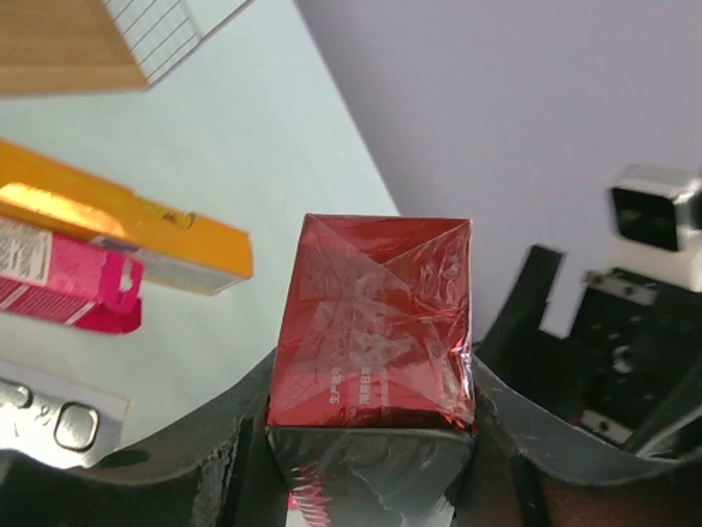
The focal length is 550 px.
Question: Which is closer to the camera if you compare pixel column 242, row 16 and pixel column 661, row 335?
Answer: pixel column 661, row 335

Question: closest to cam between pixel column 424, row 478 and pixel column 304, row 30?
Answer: pixel column 424, row 478

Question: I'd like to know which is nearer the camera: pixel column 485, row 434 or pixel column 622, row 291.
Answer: pixel column 485, row 434

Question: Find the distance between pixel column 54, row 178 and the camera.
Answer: approximately 32.8 cm

